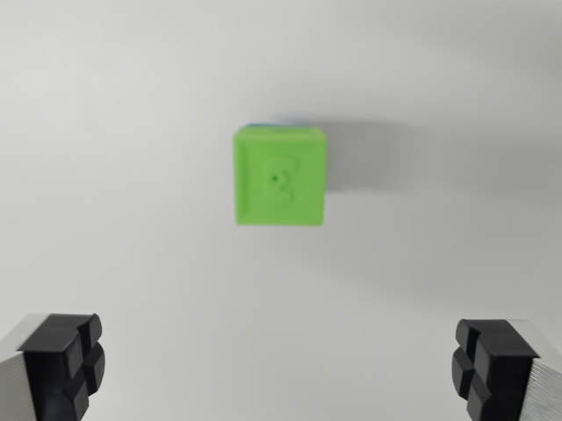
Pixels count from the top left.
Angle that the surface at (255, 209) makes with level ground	7°
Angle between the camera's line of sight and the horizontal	74°
